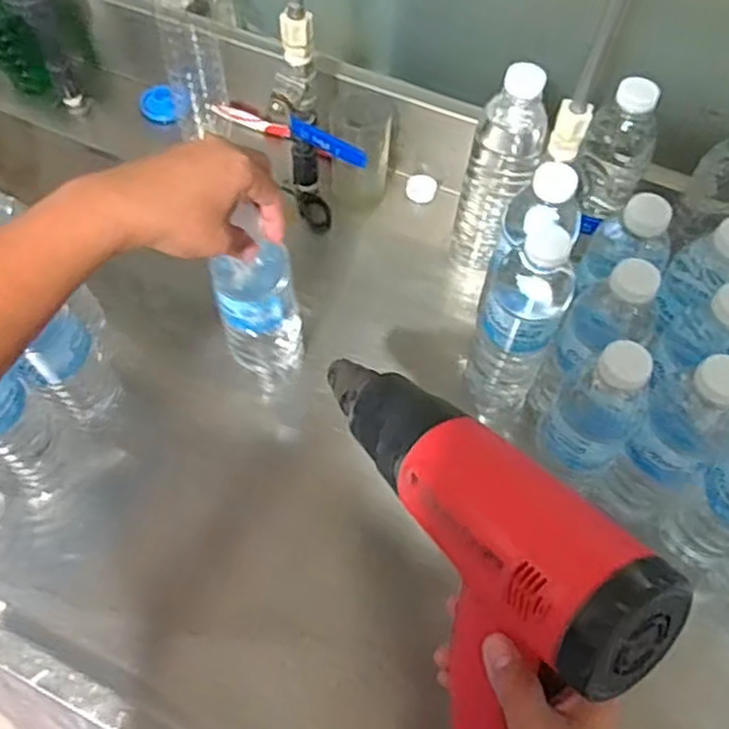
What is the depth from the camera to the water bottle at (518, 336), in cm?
60.0
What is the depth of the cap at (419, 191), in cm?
78.2
